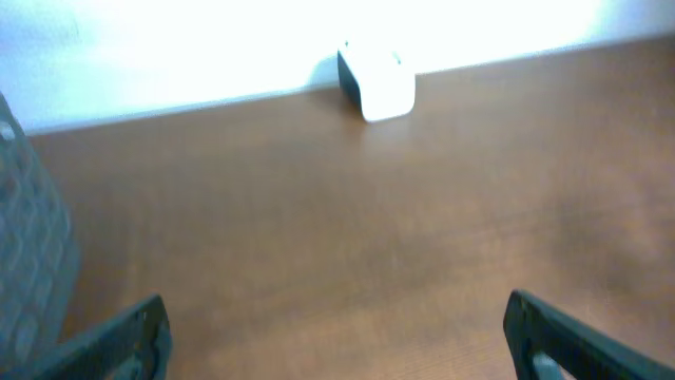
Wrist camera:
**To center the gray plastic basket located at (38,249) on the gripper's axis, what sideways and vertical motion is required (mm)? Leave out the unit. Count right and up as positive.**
-233, -85

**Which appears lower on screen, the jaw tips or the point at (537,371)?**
the point at (537,371)

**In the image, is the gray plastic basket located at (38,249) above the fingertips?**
yes

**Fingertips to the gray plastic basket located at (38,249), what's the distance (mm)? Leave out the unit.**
287

